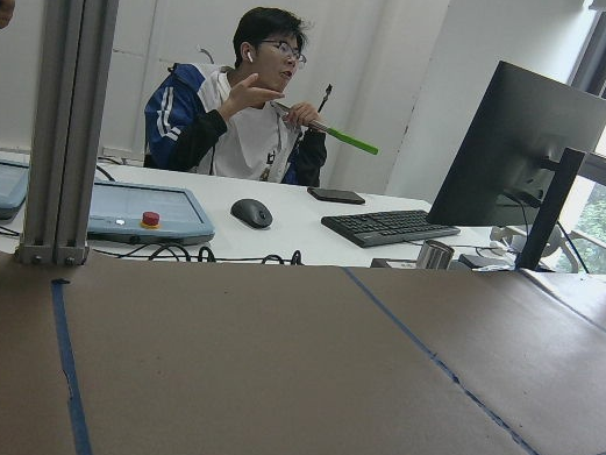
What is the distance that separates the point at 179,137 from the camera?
1.476 meters

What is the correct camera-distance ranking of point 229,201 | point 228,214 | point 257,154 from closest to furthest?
point 228,214 < point 229,201 < point 257,154

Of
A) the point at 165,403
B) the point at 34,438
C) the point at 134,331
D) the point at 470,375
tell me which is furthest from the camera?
the point at 470,375

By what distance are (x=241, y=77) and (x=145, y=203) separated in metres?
0.695

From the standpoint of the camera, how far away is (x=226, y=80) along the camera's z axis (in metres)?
1.607

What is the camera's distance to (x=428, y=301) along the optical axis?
78.4 centimetres

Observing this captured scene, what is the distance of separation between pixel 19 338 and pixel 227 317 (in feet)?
0.681

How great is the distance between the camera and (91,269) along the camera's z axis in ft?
1.998

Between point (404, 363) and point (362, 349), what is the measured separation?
0.049 meters

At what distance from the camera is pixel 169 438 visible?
409 mm

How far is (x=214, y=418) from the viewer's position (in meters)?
0.442

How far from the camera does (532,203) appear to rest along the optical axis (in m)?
1.202

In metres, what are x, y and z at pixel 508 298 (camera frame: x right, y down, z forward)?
(0.338, 0.117, 0.889)

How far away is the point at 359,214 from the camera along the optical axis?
1394 mm

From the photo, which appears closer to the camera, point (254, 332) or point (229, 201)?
point (254, 332)

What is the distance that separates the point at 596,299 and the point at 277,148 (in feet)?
3.388

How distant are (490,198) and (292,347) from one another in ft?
2.244

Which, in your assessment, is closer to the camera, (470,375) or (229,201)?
(470,375)

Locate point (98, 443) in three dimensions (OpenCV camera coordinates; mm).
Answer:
(-148, 156, 386)

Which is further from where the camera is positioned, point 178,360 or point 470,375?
point 470,375

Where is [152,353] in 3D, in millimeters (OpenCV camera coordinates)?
(-140, 117, 500)

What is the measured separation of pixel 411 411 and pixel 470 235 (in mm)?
1083

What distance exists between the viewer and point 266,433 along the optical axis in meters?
0.443
